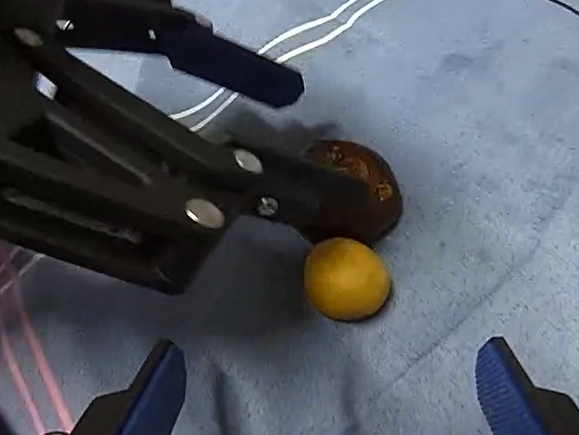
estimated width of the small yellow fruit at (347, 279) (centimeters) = 2.7
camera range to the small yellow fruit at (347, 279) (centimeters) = 15.2
